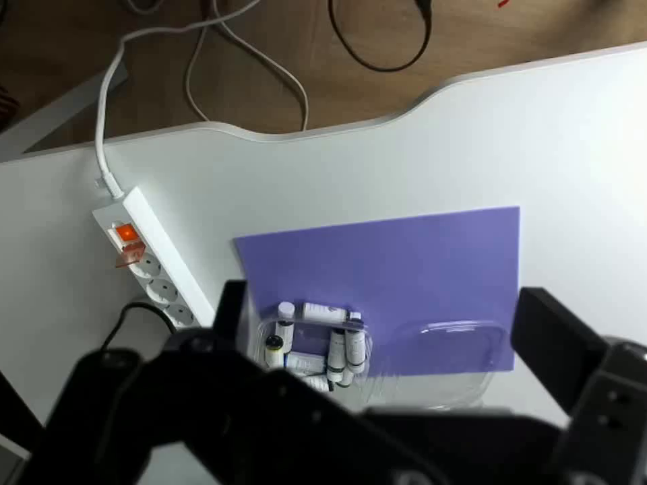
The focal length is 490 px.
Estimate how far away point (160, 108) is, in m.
1.329
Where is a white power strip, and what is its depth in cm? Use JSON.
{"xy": [161, 273], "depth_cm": 60.2}
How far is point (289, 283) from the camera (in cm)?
63.3
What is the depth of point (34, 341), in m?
0.768
